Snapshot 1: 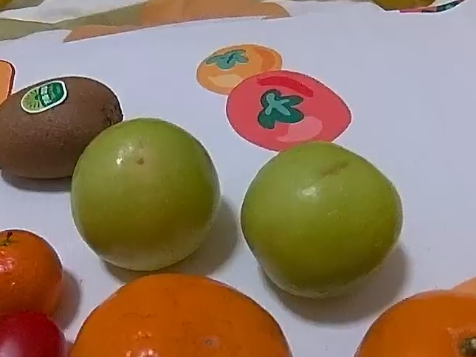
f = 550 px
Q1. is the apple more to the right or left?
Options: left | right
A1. right

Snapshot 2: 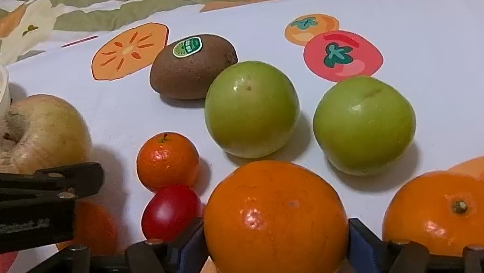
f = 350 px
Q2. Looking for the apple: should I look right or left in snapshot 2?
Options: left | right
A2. right

